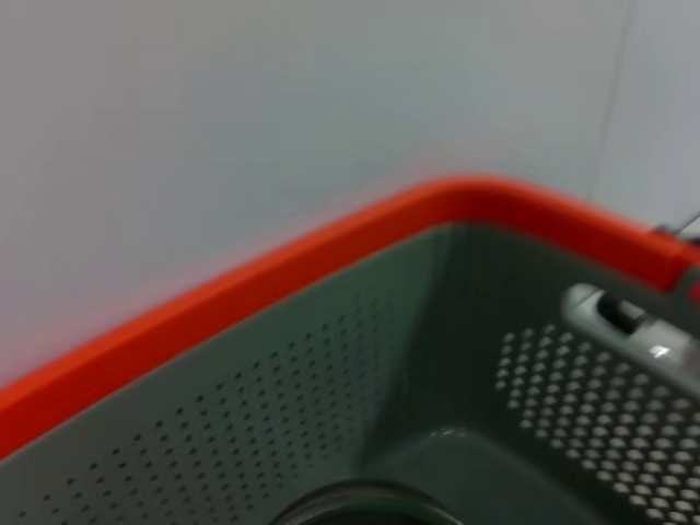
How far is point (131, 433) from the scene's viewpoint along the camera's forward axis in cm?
27.8

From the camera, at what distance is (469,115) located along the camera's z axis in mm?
333

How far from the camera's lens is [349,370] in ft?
1.166

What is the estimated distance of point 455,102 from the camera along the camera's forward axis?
322mm

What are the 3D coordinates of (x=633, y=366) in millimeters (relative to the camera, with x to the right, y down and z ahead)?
(140, 48, 324)

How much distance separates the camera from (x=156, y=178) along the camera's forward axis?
0.245m

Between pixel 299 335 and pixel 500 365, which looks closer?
pixel 299 335

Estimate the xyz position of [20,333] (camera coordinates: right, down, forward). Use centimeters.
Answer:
(-11.6, 2.4, 24.2)

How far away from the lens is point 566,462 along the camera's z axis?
1.269 ft

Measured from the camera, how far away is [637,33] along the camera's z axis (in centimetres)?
39.4

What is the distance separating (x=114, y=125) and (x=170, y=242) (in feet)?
0.174

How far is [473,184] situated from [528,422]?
15.6 centimetres

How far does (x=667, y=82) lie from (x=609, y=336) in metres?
0.216

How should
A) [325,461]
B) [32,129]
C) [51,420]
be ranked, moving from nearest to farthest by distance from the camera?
[32,129] → [51,420] → [325,461]

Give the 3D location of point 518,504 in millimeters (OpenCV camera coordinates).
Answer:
(103, 139, 391)

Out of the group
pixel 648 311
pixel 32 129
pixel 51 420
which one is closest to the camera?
pixel 32 129

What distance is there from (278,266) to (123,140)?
0.087 metres

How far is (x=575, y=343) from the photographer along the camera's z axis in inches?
13.48

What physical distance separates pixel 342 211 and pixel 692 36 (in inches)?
11.47

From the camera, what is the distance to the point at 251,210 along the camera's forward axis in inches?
10.98

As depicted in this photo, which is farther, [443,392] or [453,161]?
[443,392]

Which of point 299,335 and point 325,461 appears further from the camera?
point 325,461

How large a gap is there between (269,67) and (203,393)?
0.465ft
